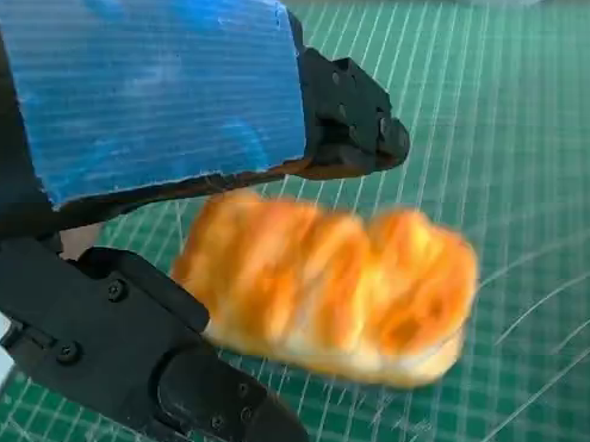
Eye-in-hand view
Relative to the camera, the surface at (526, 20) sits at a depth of 11.1 inches.
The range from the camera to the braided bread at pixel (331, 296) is 5.7 inches.
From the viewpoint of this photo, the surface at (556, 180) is 8.2 inches away.
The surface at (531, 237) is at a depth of 7.7 inches.
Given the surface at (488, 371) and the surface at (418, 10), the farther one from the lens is the surface at (418, 10).
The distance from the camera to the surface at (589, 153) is 8.4 inches.
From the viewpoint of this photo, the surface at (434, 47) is 11.1 inches away.
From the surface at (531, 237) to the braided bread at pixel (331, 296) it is 4.0 inches.
